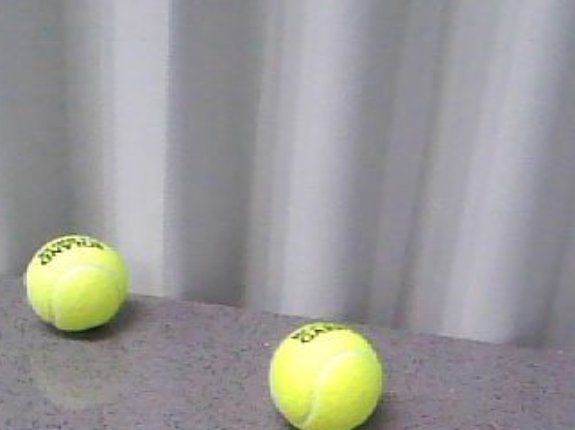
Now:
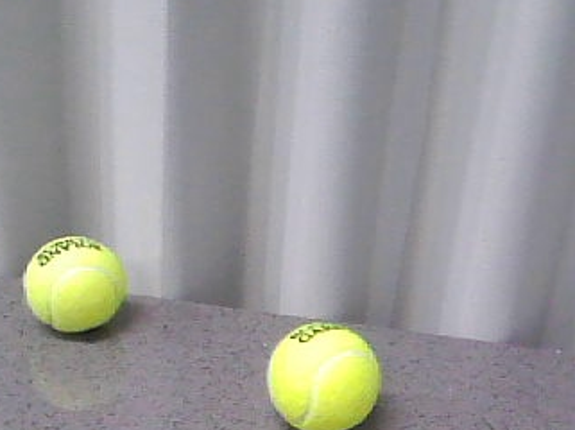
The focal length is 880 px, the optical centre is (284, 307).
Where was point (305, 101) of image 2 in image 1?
[308, 101]
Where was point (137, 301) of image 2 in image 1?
[138, 300]
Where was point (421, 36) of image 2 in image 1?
[425, 37]
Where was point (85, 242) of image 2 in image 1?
[86, 241]
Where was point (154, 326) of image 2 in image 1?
[156, 326]
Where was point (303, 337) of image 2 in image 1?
[305, 337]
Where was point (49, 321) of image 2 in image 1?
[50, 320]
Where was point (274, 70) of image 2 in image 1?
[278, 70]
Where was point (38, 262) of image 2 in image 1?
[40, 261]
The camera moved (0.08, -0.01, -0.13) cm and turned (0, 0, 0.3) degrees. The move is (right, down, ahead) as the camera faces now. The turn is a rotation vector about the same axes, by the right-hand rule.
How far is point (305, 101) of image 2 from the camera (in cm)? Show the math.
Same point in image 1: (308, 101)
Lens distortion: small
Corrected for the turn = (308, 101) rotated by (0, 0, -0.3) degrees = (307, 101)
Shift in x = 307 − 305 = 2 px, too small to triangulate
Depth by eye ≈ 62.5 cm
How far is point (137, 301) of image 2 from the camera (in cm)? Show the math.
Same point in image 1: (138, 300)
Lens distortion: small
Corrected for the turn = (138, 300) rotated by (0, 0, -0.3) degrees = (138, 301)
Shift in x = 138 − 137 = 1 px, too small to triangulate
Depth by eye ≈ 67.9 cm
